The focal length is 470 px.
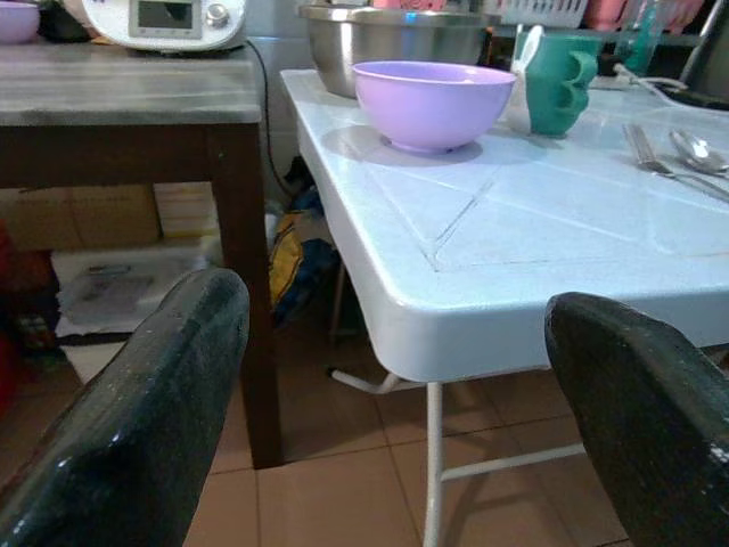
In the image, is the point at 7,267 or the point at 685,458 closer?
the point at 685,458

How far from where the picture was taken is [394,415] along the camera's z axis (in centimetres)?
107.7

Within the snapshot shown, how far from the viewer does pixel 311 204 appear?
0.982 metres

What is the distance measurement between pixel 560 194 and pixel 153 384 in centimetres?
33.9

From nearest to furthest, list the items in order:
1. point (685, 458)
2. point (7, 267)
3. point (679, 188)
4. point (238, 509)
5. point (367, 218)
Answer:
1. point (685, 458)
2. point (367, 218)
3. point (679, 188)
4. point (238, 509)
5. point (7, 267)

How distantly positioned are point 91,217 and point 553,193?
1.026 meters

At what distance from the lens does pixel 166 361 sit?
2.57 inches

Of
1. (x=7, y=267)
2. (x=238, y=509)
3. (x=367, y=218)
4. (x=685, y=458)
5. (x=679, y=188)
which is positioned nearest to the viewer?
(x=685, y=458)

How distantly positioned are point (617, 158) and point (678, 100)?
46.8cm

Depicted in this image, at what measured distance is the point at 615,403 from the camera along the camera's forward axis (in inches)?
2.94

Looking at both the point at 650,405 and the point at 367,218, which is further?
the point at 367,218

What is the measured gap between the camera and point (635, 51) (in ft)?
2.855

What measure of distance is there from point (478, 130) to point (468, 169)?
4.2 centimetres

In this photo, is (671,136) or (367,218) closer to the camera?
(367,218)

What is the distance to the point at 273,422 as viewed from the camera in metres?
0.882

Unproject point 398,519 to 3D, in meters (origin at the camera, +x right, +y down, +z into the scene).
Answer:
(0.057, 0.470, 0.872)

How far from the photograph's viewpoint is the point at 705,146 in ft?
1.342

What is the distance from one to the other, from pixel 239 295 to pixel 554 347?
6.7cm

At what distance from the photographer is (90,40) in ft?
3.132

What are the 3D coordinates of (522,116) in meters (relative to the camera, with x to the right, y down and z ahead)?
(0.161, -0.162, 0.481)

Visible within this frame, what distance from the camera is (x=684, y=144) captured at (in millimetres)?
422

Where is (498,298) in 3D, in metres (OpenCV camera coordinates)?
(0.061, 0.012, 0.218)

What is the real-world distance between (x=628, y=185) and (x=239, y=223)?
467 millimetres
